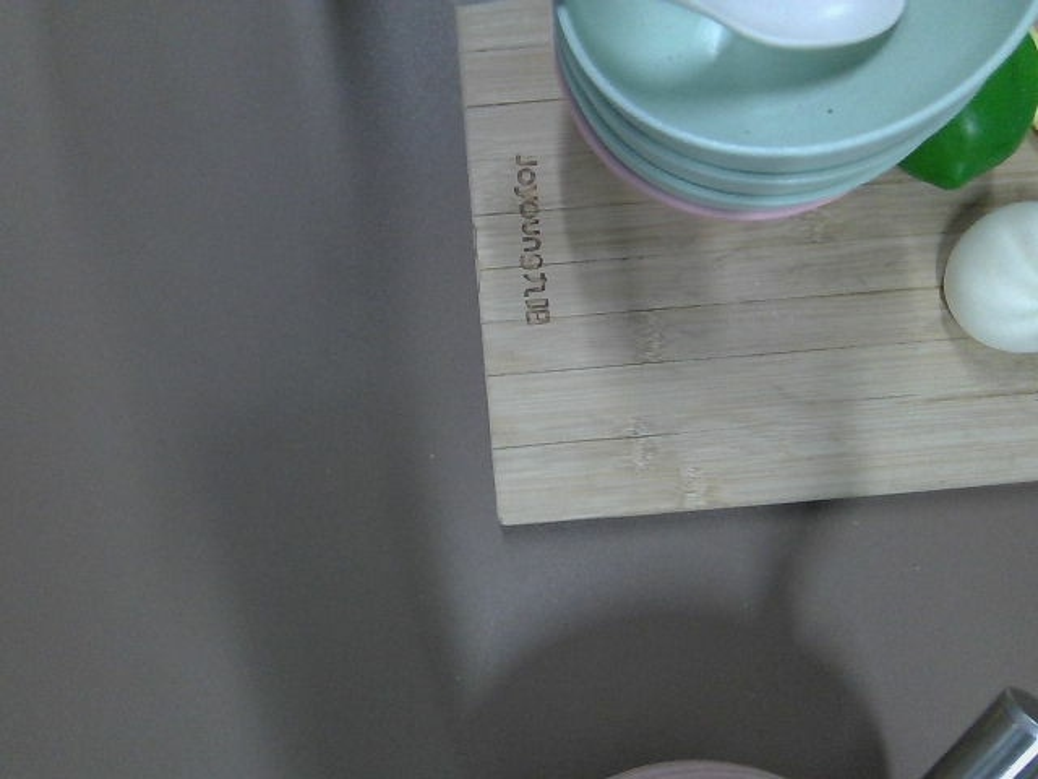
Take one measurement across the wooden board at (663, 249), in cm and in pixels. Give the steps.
True size ≈ 20.7 cm
Opposite edges: (476, 264), (966, 226)
Size in the image = √((966 − 476)² + (264 − 226)²) = 491 px
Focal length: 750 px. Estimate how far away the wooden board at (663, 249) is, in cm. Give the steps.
Depth = focal length × true size ÷ size in the image = 750 × 20.7 ÷ 491 = 31.6 cm
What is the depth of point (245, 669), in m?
0.336
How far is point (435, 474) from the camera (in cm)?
33.3
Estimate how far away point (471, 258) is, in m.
0.331
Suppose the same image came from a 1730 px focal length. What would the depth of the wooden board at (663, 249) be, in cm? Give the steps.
Depth = focal length × true size ÷ size in the image = 1730 × 20.7 ÷ 491 = 72.9 cm
